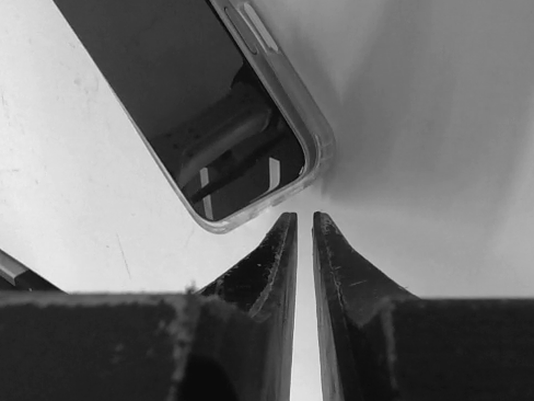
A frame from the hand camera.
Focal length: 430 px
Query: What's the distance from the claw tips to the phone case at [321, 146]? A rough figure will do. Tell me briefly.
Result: About 3cm straight-line.
